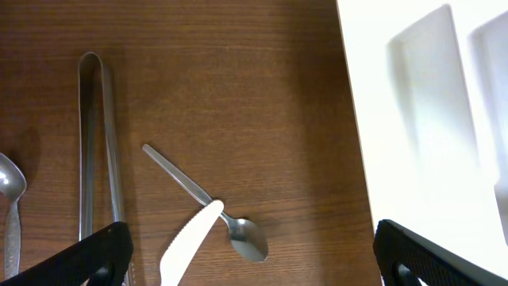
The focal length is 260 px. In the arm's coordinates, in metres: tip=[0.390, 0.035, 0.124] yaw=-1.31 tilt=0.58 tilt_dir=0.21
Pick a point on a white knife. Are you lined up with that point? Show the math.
White knife: pixel (178, 254)
Going straight down, the gripper lands at: (248, 200)
Error right in the picture ≈ -0.058 m
Error up in the picture ≈ -0.046 m
Picture right, in the arm's axes = (cos(yaw), sin(yaw)) = (cos(-1.31), sin(-1.31)) = (0.258, -0.966)
Picture up, in the arm's axes = (-sin(yaw), cos(yaw)) = (0.966, 0.258)
Move = error right × picture right + error up × picture up = -0.058 × (0.258, -0.966) + (-0.046) × (0.966, 0.258) = (-0.059, 0.044) m
Target = tip + move = (0.390, 0.035) + (-0.059, 0.044) = (0.331, 0.079) m
Distance to move = √((-0.059)² + 0.044²) = 0.074 m
Lined up (within 0.02 m)? 0.074 ≥ 0.02, so no
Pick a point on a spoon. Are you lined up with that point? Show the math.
Spoon: pixel (248, 238)
Going straight down, the gripper lands at: (248, 200)
Error right in the picture ≈ 0.000 m
Error up in the picture ≈ -0.030 m
Picture right, in the arm's axes = (cos(yaw), sin(yaw)) = (cos(-1.31), sin(-1.31)) = (0.258, -0.966)
Picture up, in the arm's axes = (-sin(yaw), cos(yaw)) = (0.966, 0.258)
Move = error right × picture right + error up × picture up = 0.000 × (0.258, -0.966) + (-0.030) × (0.966, 0.258) = (-0.029, -0.008) m
Target = tip + move = (0.390, 0.035) + (-0.029, -0.008) = (0.361, 0.027) m
Distance to move = √((-0.029)² + (-0.008)²) = 0.030 m
Lined up (within 0.02 m)? 0.030 ≥ 0.02, so no
